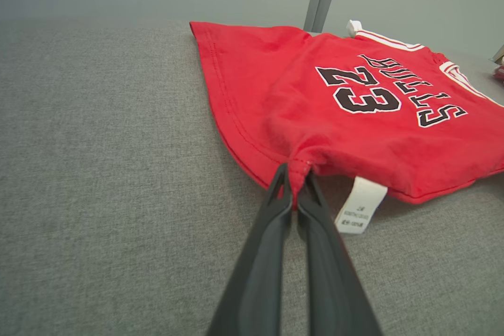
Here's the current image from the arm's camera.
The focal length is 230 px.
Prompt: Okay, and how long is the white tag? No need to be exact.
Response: close to 4 centimeters

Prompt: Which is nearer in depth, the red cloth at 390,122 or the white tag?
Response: Pretty sure it's the white tag.

